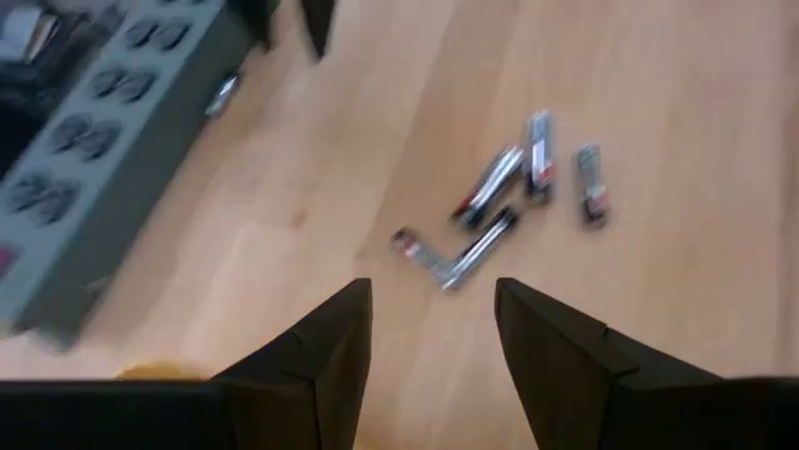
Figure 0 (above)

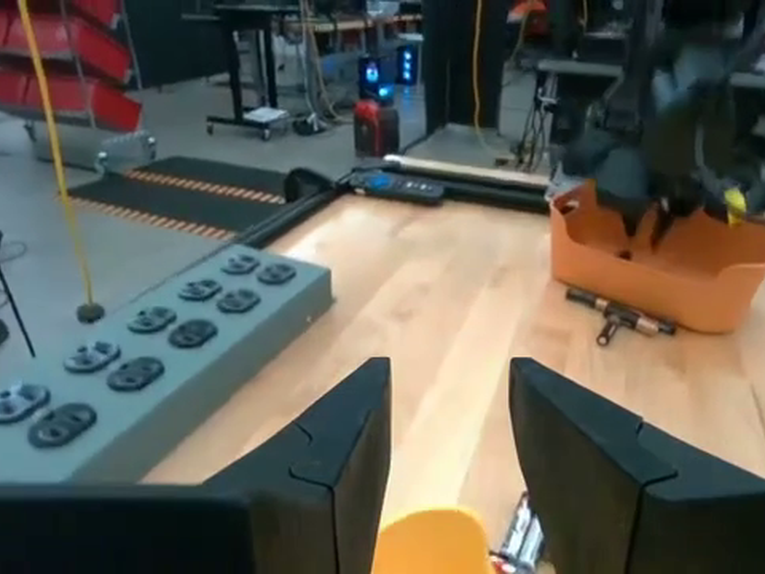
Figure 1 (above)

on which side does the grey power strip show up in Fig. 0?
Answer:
Left
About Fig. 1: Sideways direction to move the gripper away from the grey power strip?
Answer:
Right
